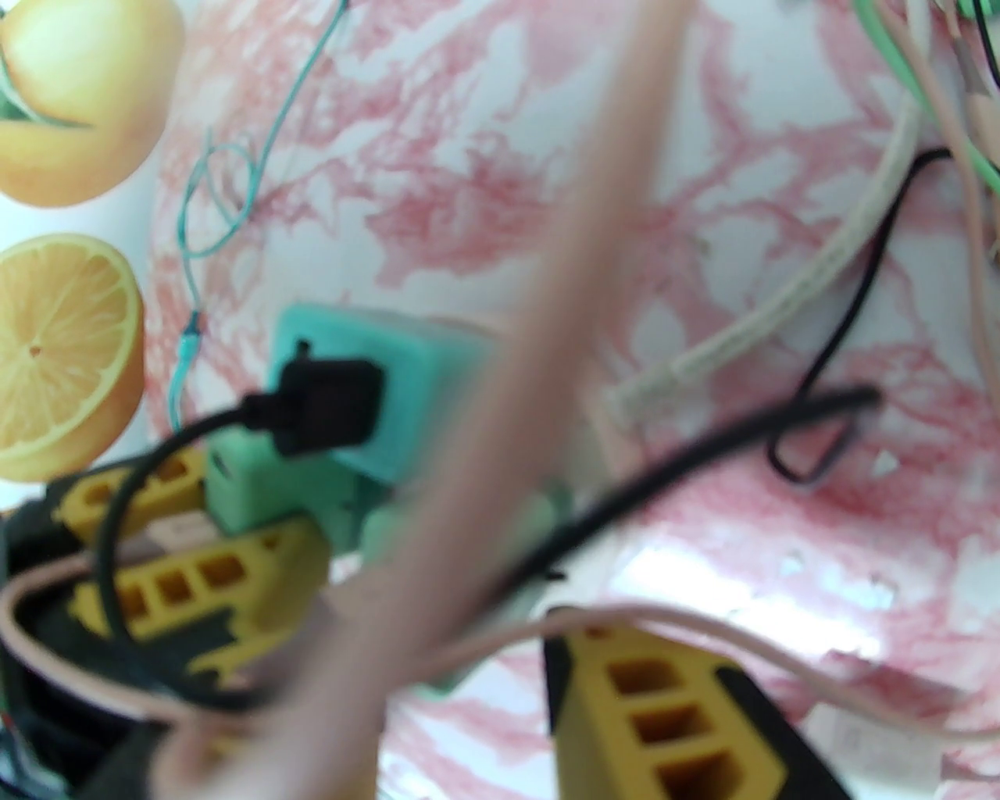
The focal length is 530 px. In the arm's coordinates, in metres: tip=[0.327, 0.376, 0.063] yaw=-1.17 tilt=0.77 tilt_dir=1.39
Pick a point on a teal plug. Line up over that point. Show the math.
Teal plug: at (428, 362)
Where the gripper would land: (622, 533)
Error right in the picture ~ -0.011 m
Error up in the picture ~ 0.051 m
Picture right, in the arm's axes = (cos(yaw), sin(yaw)) = (cos(-1.17), sin(-1.17)) = (0.390, -0.921)
Picture up, in the arm's axes = (-sin(yaw), cos(yaw)) = (0.921, 0.390)
Move = error right * picture right + error up * picture up = -0.011 * (0.390, -0.921) + 0.051 * (0.921, 0.390) = (0.043, 0.030) m
New position = tip + move = (0.327, 0.376) + (0.043, 0.030) = (0.370, 0.406) m
Length of the move = sqrt(0.043**2 + 0.030**2) = 0.052 m
Lined up already (within 0.02 m)? 0.052 >= 0.02, so no
